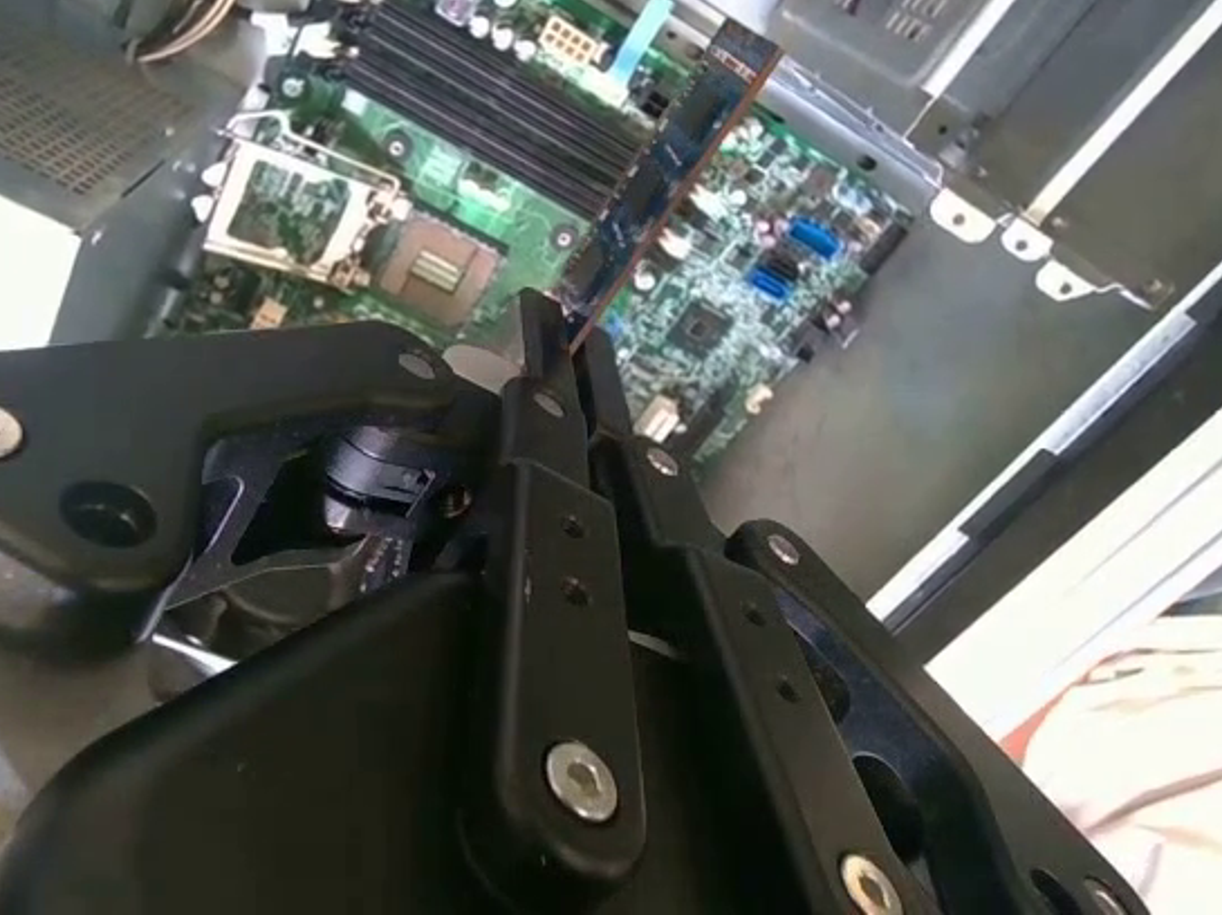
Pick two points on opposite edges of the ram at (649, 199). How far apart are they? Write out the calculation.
Physical size ≈ 5.2 cm
Endpoints: (577, 311), (756, 34)
Size in pixels = √((756 - 577)² + (311 - 34)²) = 330 px
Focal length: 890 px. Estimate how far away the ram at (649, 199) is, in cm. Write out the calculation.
Distance = focal length · physical size / size in pixels = 890 · 5.2 / 330 = 14.0 cm
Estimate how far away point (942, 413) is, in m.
0.298
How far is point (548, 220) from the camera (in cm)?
35.4
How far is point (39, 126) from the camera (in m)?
0.237
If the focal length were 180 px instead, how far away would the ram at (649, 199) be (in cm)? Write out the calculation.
Distance = focal length · physical size / size in pixels = 180 · 5.2 / 330 = 2.8 cm
